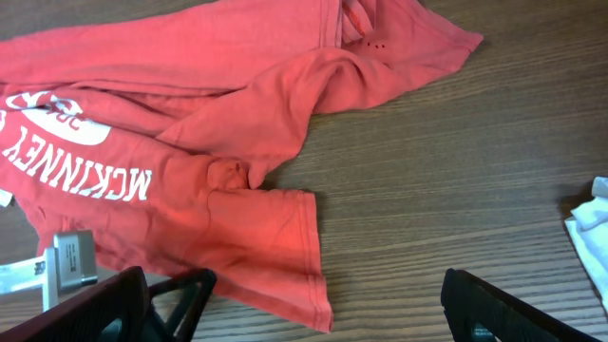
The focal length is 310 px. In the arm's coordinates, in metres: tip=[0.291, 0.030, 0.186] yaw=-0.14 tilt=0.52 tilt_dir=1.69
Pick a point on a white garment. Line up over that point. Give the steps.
White garment: pixel (587, 223)
Where the gripper would land: (332, 222)
Error right in the picture: about 0.203 m
Error up in the picture: about 0.004 m
Picture right, in the arm's axes = (cos(yaw), sin(yaw)) = (cos(-0.14), sin(-0.14)) = (0.990, -0.140)
Picture up, in the arm's axes = (-sin(yaw), cos(yaw)) = (0.140, 0.990)
Move = error right * picture right + error up * picture up = 0.203 * (0.990, -0.140) + 0.004 * (0.140, 0.990) = (0.202, -0.024) m
Goal = tip + move = (0.291, 0.030) + (0.202, -0.024) = (0.493, 0.006) m
Length of the move = sqrt(0.202^2 + (-0.024)^2) = 0.203 m
Lined up before moving (within 0.02 m)? 0.203 >= 0.02, so no
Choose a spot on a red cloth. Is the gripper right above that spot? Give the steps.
Red cloth: pixel (159, 105)
Where the gripper would land: (332, 222)
Error right in the picture: about -0.185 m
Error up in the picture: about 0.119 m
Picture right, in the arm's axes = (cos(yaw), sin(yaw)) = (cos(-0.14), sin(-0.14)) = (0.990, -0.140)
Picture up, in the arm's axes = (-sin(yaw), cos(yaw)) = (0.140, 0.990)
Move = error right * picture right + error up * picture up = -0.185 * (0.990, -0.140) + 0.119 * (0.140, 0.990) = (-0.166, 0.144) m
Goal = tip + move = (0.291, 0.030) + (-0.166, 0.144) = (0.125, 0.174) m
Length of the move = sqrt((-0.166)^2 + 0.144^2) = 0.220 m
Lined up (within 0.02 m)? 0.220 >= 0.02, so no
